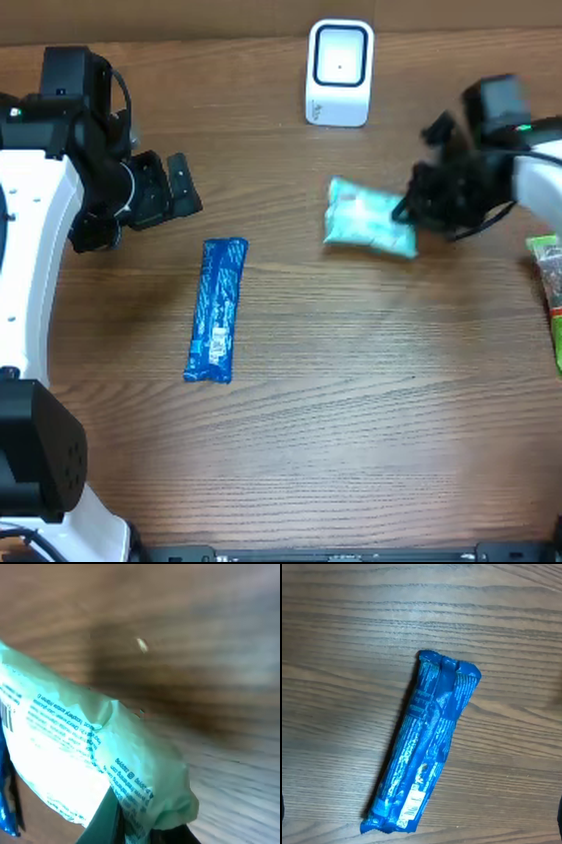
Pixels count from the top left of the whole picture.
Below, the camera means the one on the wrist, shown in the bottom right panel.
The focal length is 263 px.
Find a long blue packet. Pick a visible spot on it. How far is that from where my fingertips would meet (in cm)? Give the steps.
Where the fingertips would meet: pixel (414, 800), depth ≈ 9.5 cm
Long blue packet: pixel (424, 752), depth ≈ 24.7 cm
Forward = object depth − fingertip depth = 24.7 − 9.5 = 15.2 cm
Right of the fingertips ≈ 0.7 cm
Down from the fingertips ≈ 0.8 cm
Distance = √(forward² + right² + down²) = √(15.2² + 0.7² + 0.8²) = 15.2 cm
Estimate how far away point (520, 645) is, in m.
0.266
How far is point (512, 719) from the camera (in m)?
0.291
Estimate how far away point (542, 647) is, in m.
0.272
